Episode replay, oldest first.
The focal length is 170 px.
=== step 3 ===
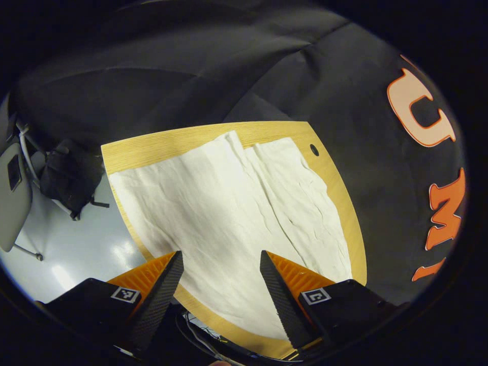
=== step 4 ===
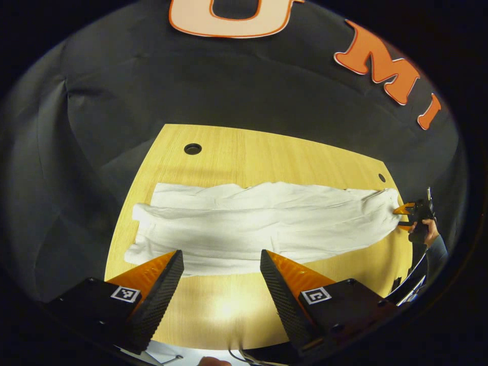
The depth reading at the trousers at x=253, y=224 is 38.1 cm.
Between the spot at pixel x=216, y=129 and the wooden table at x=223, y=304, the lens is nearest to the wooden table at x=223, y=304.
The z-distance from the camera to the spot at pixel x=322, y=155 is 64.3 cm.
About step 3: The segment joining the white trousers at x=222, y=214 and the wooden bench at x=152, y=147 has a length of 17.9 cm.
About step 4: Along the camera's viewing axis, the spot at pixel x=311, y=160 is 59.9 cm out.
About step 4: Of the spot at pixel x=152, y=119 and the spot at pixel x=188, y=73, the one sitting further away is the spot at pixel x=152, y=119.
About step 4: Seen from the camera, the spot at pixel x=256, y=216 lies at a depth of 39.6 cm.
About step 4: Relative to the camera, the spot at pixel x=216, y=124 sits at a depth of 60.4 cm.
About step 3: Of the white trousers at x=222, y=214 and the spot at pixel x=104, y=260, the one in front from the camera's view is the white trousers at x=222, y=214.
